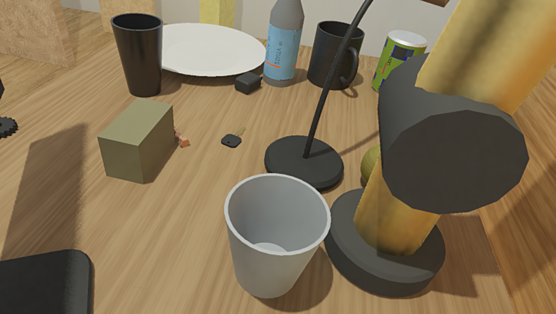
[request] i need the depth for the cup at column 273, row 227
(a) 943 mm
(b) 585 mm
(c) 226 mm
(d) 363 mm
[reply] d
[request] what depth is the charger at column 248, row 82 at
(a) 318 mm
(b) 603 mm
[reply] b
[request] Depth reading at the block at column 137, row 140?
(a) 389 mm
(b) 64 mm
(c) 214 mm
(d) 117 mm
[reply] a
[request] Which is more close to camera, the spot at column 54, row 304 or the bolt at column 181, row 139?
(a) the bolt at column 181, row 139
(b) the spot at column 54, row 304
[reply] b
